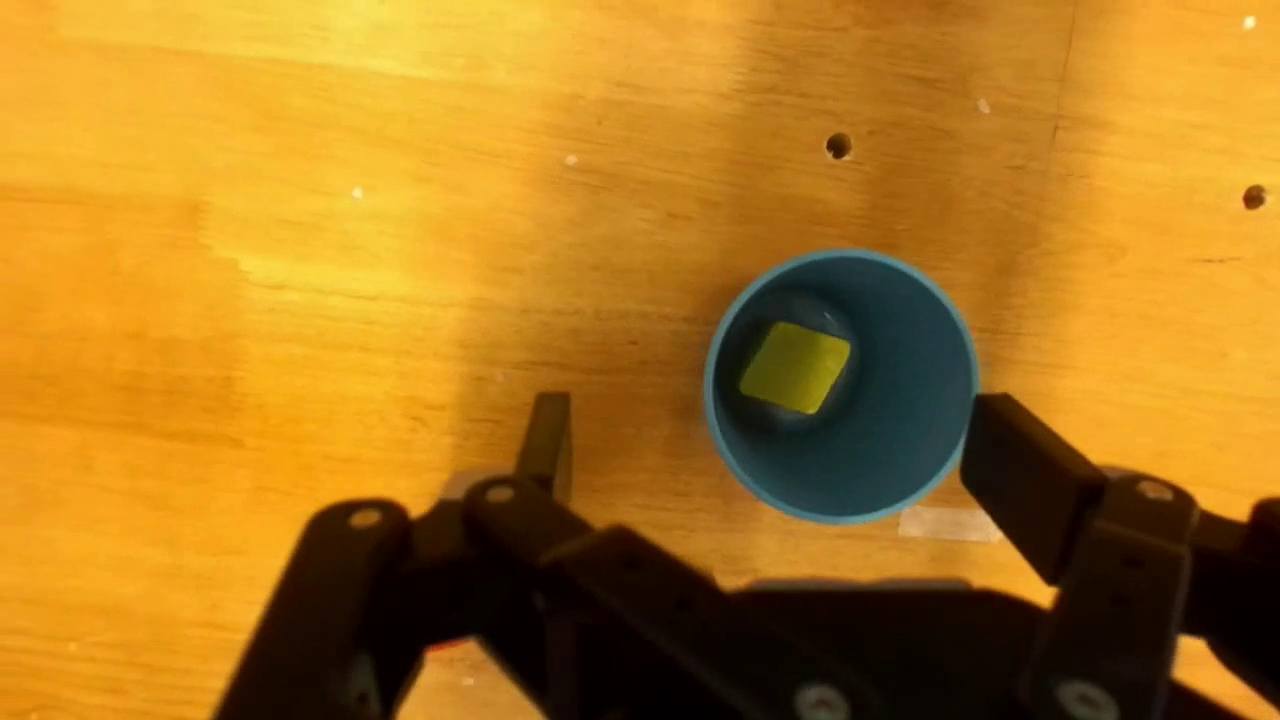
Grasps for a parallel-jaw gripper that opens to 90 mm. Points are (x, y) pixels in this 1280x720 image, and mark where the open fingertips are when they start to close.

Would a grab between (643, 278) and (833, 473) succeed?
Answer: No

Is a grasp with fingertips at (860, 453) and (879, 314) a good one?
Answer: No

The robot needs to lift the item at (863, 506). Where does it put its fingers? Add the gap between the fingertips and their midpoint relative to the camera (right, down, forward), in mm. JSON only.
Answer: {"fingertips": [[859, 532], [881, 232]], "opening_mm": 88, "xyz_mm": [66, 6, 213]}

